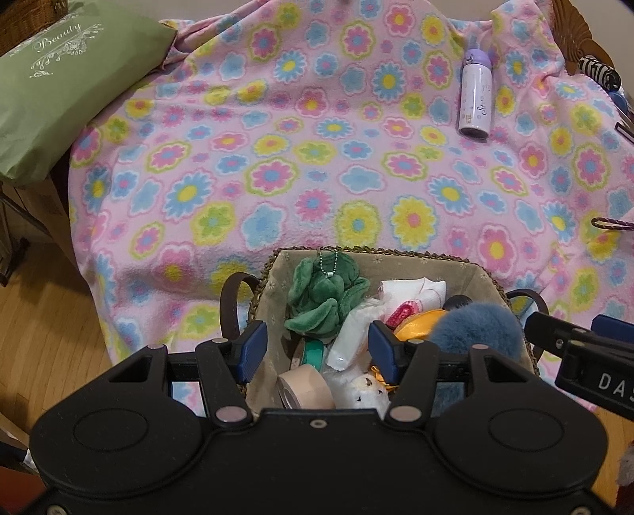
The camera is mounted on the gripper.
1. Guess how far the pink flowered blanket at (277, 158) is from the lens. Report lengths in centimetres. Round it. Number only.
39
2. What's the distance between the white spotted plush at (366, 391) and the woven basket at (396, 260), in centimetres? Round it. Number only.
14
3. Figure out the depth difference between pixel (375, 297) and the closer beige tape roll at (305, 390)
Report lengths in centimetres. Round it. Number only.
8
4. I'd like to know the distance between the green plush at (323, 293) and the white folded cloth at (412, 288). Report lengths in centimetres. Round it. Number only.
9
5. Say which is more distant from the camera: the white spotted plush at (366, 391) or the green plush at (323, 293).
green plush
